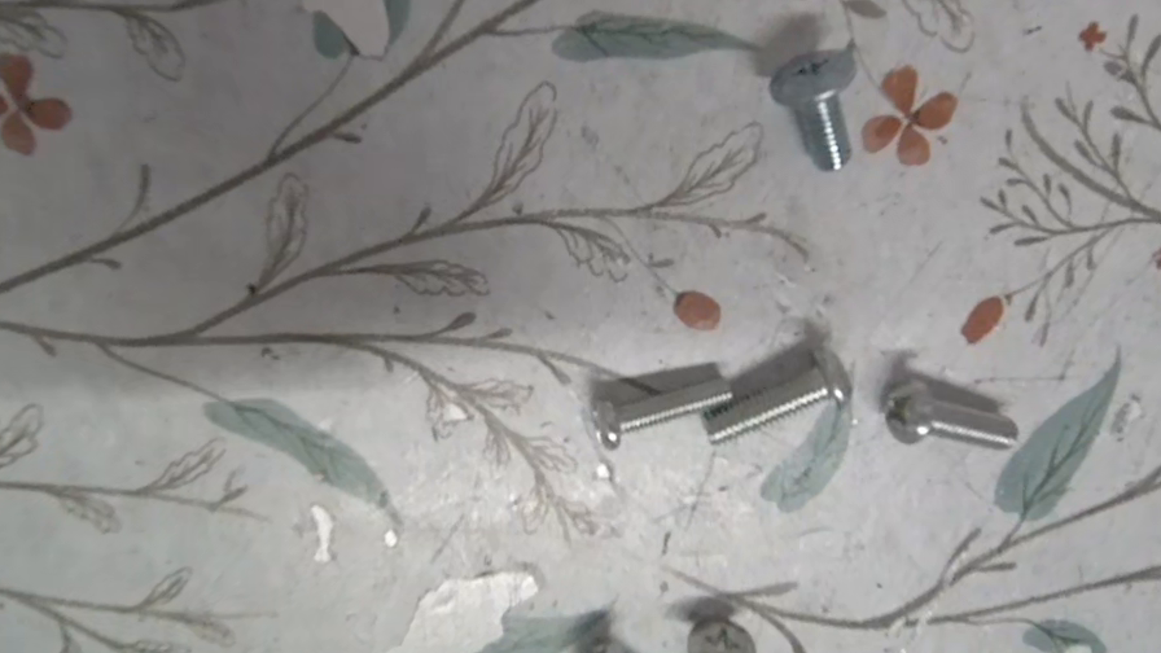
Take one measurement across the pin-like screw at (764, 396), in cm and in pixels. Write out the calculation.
Physical span ≈ 2.4 cm
Edges: (705, 415), (846, 370)
Span in the image = √((846 − 705)² + (415 − 370)²) = 148 px
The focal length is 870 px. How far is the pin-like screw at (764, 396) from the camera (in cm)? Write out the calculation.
Distance from the camera = focal length × physical span ÷ span in the image = 870 × 2.4 ÷ 148 = 14.1 cm
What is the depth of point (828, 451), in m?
0.15
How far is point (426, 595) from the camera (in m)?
0.15
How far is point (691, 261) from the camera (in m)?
0.14
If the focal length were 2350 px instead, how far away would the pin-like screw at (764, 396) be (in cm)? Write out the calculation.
Distance from the camera = focal length × physical span ÷ span in the image = 2350 × 2.4 ÷ 148 = 38.1 cm
